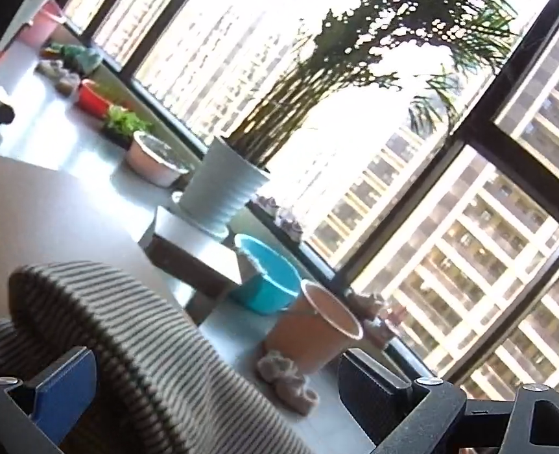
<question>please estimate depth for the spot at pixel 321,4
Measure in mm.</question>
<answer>2467 mm</answer>
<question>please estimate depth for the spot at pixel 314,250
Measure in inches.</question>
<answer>91.5 in</answer>
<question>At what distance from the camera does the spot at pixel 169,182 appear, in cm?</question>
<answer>240.5 cm</answer>
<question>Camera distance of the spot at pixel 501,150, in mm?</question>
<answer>1956 mm</answer>
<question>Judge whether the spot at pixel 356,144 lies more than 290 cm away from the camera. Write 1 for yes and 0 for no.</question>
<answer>0</answer>
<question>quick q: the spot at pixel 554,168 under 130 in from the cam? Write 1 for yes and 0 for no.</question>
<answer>1</answer>
